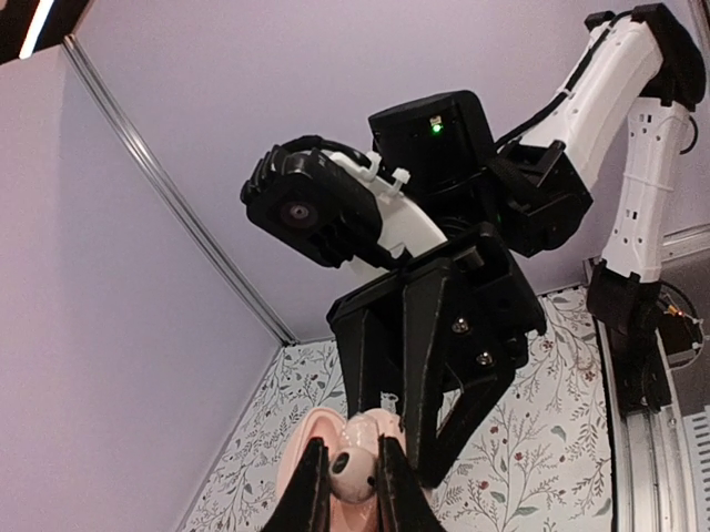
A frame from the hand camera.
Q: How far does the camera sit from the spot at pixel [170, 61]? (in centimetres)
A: 60.7 centimetres
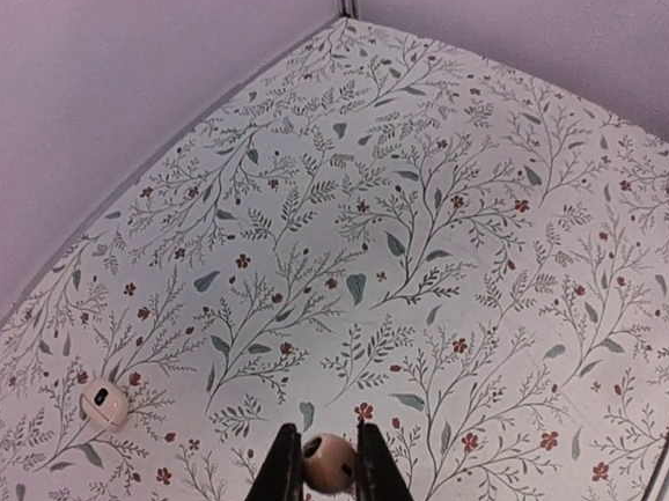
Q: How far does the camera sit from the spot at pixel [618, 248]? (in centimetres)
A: 36.5 centimetres
